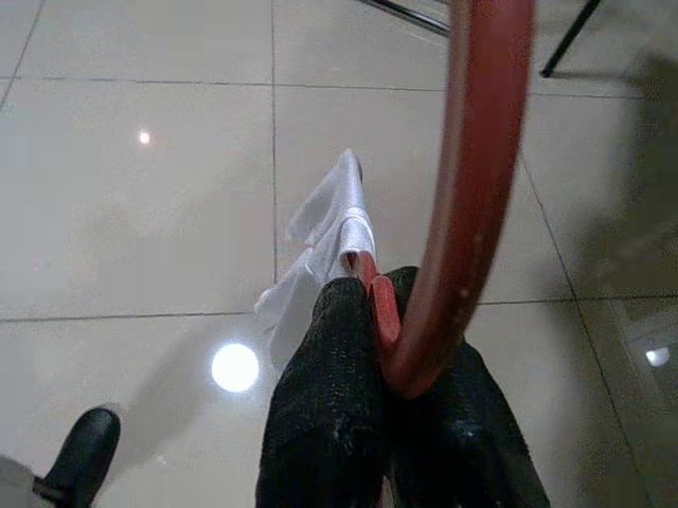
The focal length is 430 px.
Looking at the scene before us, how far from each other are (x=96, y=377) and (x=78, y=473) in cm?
13.5

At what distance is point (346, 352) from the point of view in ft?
0.203

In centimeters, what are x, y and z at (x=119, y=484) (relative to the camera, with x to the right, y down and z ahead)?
(-30.6, 33.5, 60.3)

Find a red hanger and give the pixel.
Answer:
(466,202)

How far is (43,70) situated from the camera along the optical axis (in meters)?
0.937

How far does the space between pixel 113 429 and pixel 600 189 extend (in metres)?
1.058

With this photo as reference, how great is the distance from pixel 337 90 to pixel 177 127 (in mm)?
367

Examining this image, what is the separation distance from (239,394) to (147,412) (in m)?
0.138

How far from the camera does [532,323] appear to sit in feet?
2.729

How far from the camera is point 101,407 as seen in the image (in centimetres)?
64.2

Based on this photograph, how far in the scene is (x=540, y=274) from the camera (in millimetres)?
868

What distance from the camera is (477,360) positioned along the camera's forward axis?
63 mm

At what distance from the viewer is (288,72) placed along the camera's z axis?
1.011 meters

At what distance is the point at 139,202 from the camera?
820 millimetres

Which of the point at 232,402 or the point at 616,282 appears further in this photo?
the point at 616,282

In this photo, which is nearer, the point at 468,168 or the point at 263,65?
the point at 468,168

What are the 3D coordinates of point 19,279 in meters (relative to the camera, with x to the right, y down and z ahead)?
(-0.535, 0.057, 0.725)

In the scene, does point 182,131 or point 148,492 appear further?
point 182,131
